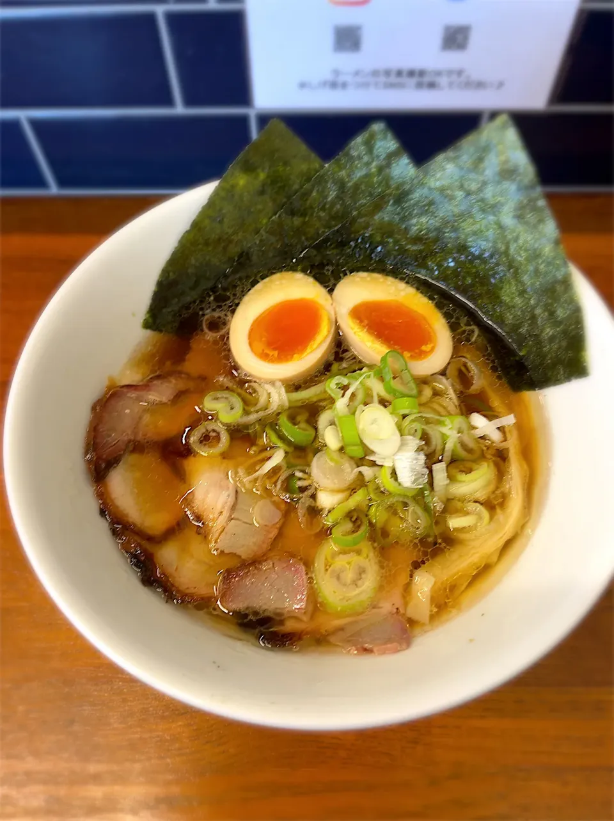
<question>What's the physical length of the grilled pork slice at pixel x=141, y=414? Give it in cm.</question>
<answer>4.6</answer>
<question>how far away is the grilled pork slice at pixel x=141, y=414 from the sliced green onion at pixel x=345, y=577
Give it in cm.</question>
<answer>9.3</answer>
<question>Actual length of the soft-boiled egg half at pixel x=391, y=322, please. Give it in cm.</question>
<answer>5.0</answer>
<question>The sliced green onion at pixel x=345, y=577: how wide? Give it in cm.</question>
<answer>2.2</answer>
